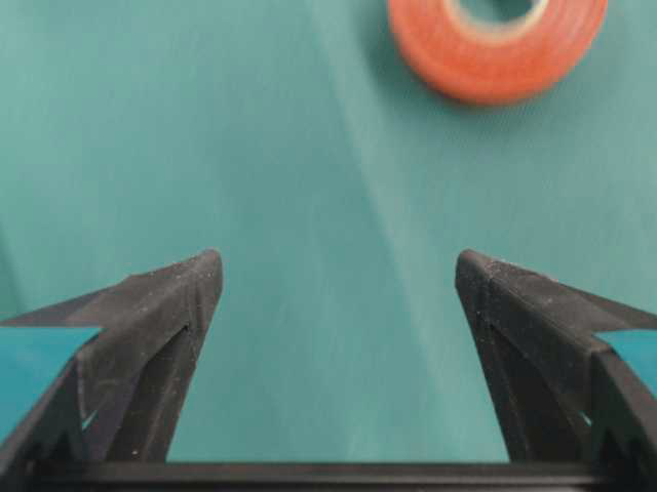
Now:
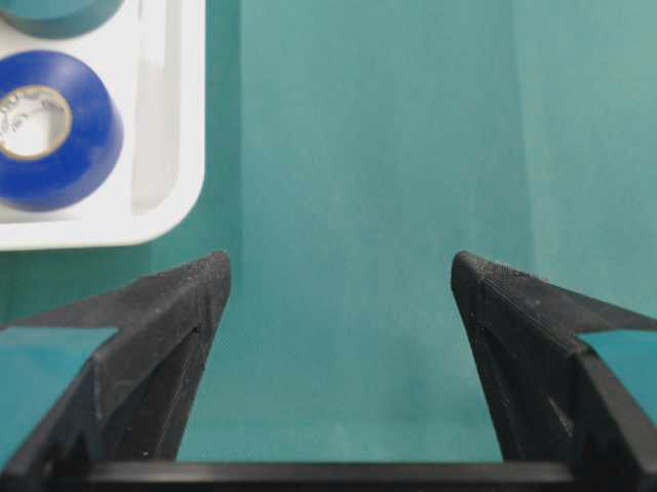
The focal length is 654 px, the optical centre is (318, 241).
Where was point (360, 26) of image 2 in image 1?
[111, 76]
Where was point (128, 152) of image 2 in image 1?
out of view
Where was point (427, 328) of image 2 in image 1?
[313, 443]
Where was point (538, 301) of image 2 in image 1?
on the gripper
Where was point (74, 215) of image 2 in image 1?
out of view
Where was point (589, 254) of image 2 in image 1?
hidden
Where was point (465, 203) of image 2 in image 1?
[312, 271]
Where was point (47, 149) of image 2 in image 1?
out of view
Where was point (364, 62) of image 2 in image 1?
[132, 125]
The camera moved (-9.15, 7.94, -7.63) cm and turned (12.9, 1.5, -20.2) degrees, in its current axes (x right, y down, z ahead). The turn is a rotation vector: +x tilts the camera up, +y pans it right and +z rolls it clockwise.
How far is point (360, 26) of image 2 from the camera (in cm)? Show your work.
Match in image 1: (111, 76)
Lens distortion: small
Without the rotation = (111, 76) rotated by (-12.9, -1.5, 20.2) degrees = (144, 162)
Disparity in x = 144 - 360 = -216 px
Pixels from centre = 144 - 318 = -174 px
Depth = (focal length * move right - pixels from centre * move ahead) / disparity = (654 * (-9.15) - (-174) * (-7.63)) / (-216) = (-5984.1 - 1327.62) / (-216) = -7311.72 / (-216) = 33.9 cm
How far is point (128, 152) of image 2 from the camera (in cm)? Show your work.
Match in image 1: out of view, so can't triangulate
Estimated depth ~ 31.6 cm
